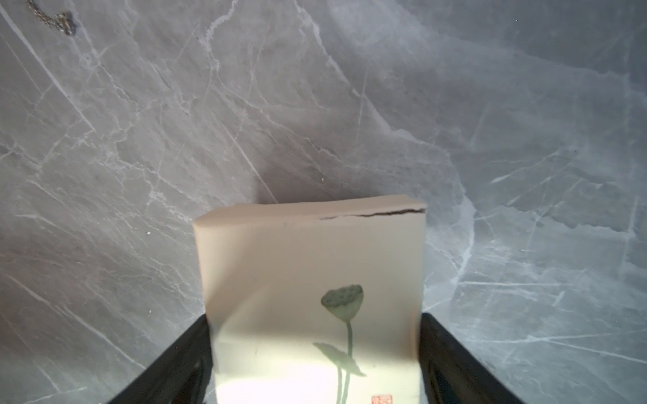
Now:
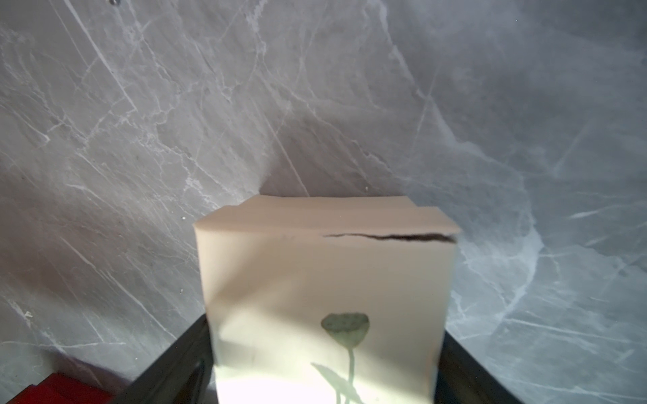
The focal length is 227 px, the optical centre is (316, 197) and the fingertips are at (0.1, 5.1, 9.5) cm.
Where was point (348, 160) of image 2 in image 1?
[303, 156]
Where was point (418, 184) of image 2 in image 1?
[366, 170]
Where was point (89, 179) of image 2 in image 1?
[42, 206]
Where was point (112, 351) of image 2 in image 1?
[70, 401]
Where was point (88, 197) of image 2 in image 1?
[41, 225]
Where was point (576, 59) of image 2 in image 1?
[468, 57]
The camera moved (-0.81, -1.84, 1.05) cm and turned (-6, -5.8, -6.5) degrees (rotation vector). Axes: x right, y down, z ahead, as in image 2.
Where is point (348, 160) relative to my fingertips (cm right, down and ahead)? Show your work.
In image 1: (303, 156)
Lens distortion: small
Corrected for the turn = (303, 156) rotated by (6, 5.8, 6.5) degrees = (332, 131)
Disparity in y = 131 - 160 = -29 px
Pixels from centre = 131 - 197 = -66 px
Depth = (focal length * move down - pixels from centre * move ahead) / disparity = (227 * (-1.84) - (-66) * 1.05) / (-29) = (-417.68 - (-69.3)) / (-29) = -348.38 / (-29) = 12.0 cm
Right of the camera ≈ 1.7 cm
Down from the camera ≈ -1.8 cm
From the fingertips = (right, down, depth) - fingertips = (1.7, -1.8, 12.0) - (0.1, 5.1, 9.5) = (1.6, -6.9, 2.5) cm
If I closed now, would that point be between the fingertips? no
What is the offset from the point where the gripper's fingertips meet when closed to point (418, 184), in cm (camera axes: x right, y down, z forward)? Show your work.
In image 1: (366, 170)
Lens distortion: small
Corrected for the turn = (366, 170) rotated by (6, 5.8, 6.5) degrees = (396, 152)
Disparity in y = 152 - 184 = -32 px
Pixels from centre = 152 - 197 = -45 px
Depth = (focal length * move down - pixels from centre * move ahead) / disparity = (227 * (-1.84) - (-45) * 1.05) / (-32) = (-417.68 - (-47.25)) / (-32) = -370.43 / (-32) = 11.6 cm
Right of the camera = (x - centre x) * depth / focal length = (418 - 316) * 11.6 / 227 = 5.2 cm
Down from the camera = (y - centre y) * depth / focal length = (184 - 197) * 11.6 / 227 = -0.7 cm
From the fingertips = (right, down, depth) - fingertips = (5.2, -0.7, 11.6) - (0.1, 5.1, 9.5) = (5.1, -5.8, 2.1) cm
If I closed now, would that point be between the fingertips? no
